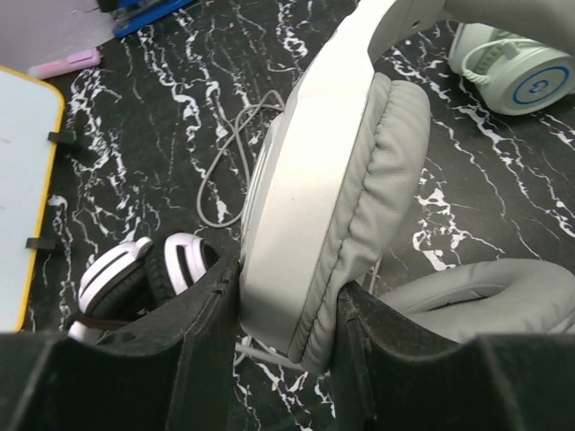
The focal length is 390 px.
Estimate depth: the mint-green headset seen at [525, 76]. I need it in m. Its depth is about 0.377 m.
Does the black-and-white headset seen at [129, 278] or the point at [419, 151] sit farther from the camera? The black-and-white headset seen at [129, 278] is the farther one.
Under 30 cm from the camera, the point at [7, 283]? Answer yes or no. No.
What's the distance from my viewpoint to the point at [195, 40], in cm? Approximately 57.5 cm.
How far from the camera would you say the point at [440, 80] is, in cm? The depth is 47.7 cm.
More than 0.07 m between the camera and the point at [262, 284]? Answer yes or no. Yes.
